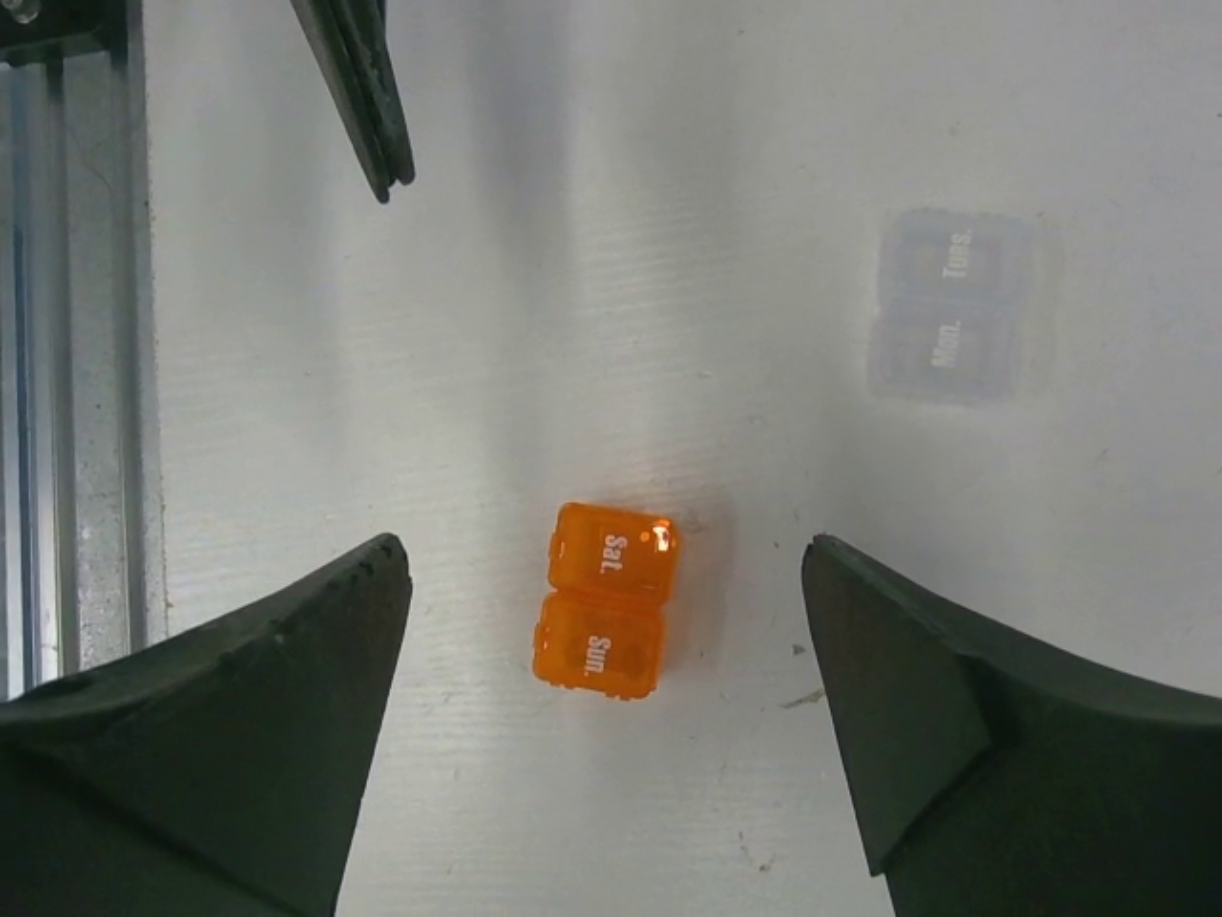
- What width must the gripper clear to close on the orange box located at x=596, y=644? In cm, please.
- It's about 2.7 cm across.
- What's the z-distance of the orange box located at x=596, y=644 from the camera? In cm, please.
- I'd say 23.4 cm.
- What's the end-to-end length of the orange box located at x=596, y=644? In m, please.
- Looks like 0.040 m.
